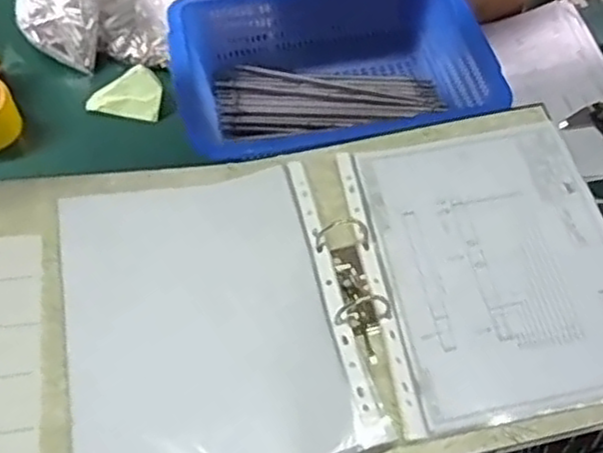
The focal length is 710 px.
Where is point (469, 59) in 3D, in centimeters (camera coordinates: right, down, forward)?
(19.6, -19.3, 82.1)

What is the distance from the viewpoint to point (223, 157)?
0.740 metres

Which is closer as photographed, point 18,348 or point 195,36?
point 18,348

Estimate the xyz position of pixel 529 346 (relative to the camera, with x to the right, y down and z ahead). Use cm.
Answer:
(19.0, 10.0, 57.1)

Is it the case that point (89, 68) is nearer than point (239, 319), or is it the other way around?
point (239, 319)

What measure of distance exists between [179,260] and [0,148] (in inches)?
14.04

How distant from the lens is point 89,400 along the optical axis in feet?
1.829

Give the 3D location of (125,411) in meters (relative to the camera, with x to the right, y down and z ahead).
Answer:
(-0.135, 0.143, 0.554)

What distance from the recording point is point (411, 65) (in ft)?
3.101

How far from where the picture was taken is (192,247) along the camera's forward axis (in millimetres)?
650

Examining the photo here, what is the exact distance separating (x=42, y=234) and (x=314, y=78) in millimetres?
400

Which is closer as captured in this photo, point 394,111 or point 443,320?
point 443,320

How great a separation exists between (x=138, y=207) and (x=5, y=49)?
1.339ft

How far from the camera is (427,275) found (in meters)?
0.623

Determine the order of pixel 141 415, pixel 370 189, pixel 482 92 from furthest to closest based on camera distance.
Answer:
pixel 482 92 → pixel 370 189 → pixel 141 415

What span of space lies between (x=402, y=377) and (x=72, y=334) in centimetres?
27.1

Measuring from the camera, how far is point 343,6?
3.014 ft

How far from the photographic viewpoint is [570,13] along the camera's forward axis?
3.118 feet

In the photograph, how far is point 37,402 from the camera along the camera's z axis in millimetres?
566

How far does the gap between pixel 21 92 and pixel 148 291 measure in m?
0.448

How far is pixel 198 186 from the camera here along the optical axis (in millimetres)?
695

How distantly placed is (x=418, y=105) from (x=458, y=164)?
0.659ft

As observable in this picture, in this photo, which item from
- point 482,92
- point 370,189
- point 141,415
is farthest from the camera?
point 482,92
